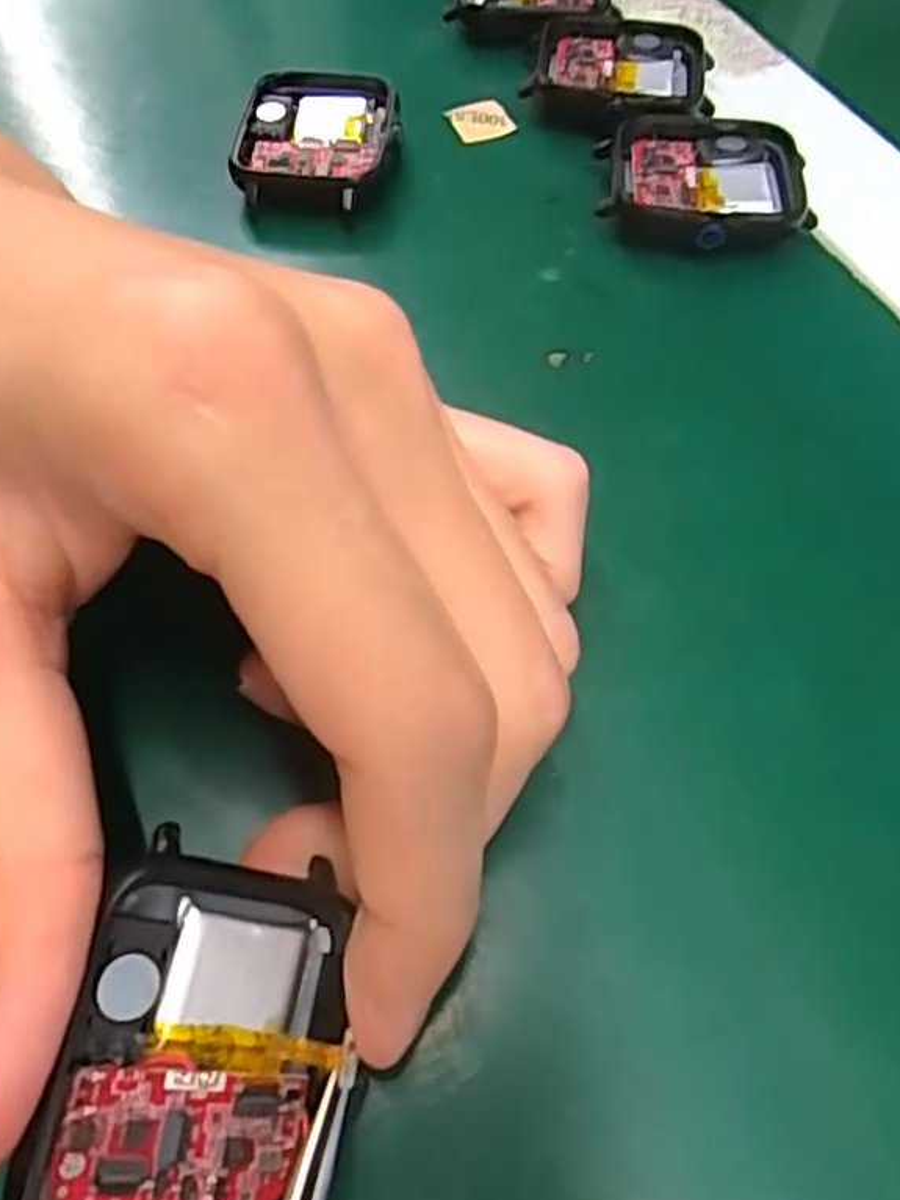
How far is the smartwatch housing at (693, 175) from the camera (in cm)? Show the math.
Edges: (598, 206), (817, 220)
True size: about 5.2 cm
Size in the image = sqrt((817 - 598)^2 + (220 - 206)^2) = 219 px
Focal length: about 890 px
Distance from the camera = focal length * true size / size in the image = 890 * 5.2 / 219 = 21.1 cm
